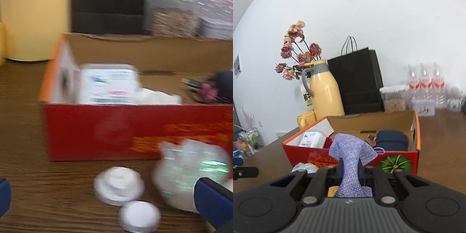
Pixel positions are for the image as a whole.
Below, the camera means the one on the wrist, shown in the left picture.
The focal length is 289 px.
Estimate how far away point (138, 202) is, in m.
0.24
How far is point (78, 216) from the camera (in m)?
0.24
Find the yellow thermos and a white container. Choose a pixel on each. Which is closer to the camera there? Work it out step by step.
Yellow thermos: pixel (36, 6), depth ≈ 47.9 cm
White container: pixel (109, 85), depth ≈ 30.4 cm
Comparison: 30.4 < 47.9
Answer: white container
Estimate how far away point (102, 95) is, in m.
0.30
